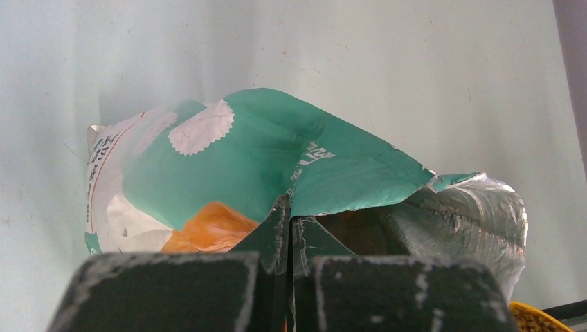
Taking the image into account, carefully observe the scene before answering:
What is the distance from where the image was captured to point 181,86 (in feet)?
1.35

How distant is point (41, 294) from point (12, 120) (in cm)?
21.1

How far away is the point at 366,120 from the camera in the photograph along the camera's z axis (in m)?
0.47

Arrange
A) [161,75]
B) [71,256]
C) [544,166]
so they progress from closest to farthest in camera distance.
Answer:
[71,256], [161,75], [544,166]

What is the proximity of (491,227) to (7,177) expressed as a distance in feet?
1.58

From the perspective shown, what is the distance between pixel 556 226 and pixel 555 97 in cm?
25.1

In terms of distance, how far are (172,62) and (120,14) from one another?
3.70 inches

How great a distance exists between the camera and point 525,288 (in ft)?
1.66

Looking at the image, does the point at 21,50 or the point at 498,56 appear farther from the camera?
the point at 498,56

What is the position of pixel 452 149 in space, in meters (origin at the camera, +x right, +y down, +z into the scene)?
(0.267, -0.030, 0.505)

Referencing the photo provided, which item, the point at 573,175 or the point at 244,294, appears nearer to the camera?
the point at 244,294

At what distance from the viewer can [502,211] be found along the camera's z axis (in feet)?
0.47

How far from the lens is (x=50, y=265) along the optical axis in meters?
0.35

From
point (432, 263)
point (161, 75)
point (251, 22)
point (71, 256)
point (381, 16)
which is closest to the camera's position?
point (432, 263)

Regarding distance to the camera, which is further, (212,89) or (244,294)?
(212,89)

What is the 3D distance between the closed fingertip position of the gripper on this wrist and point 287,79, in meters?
0.34

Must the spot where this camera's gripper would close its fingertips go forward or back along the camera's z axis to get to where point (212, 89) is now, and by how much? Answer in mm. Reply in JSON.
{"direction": "forward", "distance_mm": 272}

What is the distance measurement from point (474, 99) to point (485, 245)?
0.47m

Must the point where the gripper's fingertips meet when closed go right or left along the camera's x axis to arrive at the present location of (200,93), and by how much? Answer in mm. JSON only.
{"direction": "left", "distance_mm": 132}

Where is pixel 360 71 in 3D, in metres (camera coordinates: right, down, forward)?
(0.105, -0.153, 0.481)

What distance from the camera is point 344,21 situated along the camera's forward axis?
48.6 cm

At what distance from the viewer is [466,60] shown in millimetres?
537

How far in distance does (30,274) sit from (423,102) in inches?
23.53

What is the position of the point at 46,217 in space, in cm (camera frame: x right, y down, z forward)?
(-29.9, 6.1, 35.4)

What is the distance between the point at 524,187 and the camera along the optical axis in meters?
0.53

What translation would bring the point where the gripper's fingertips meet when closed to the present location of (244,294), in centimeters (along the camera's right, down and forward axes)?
(-0.4, -0.4, -11.5)

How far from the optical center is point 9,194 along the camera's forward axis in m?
0.35
